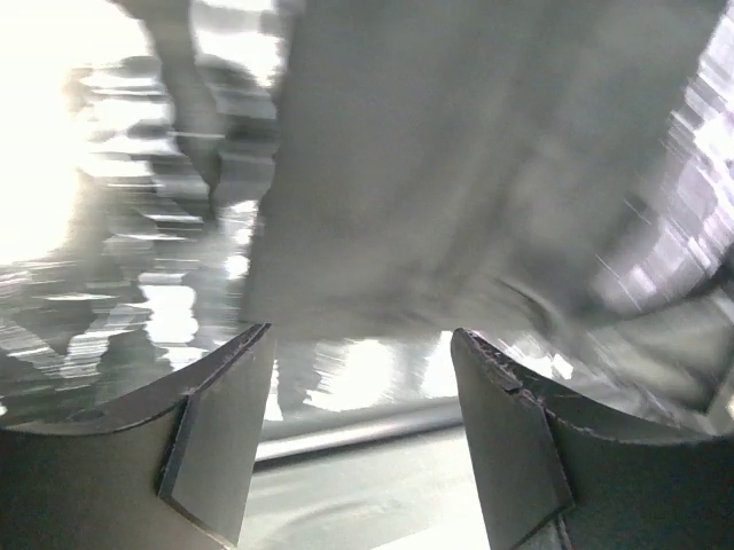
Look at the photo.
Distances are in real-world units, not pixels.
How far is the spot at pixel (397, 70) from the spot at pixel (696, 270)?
0.280 m.

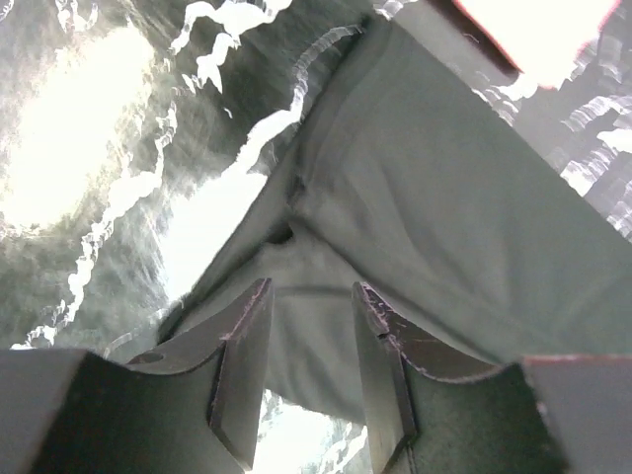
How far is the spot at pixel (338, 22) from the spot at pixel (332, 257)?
0.126 m.

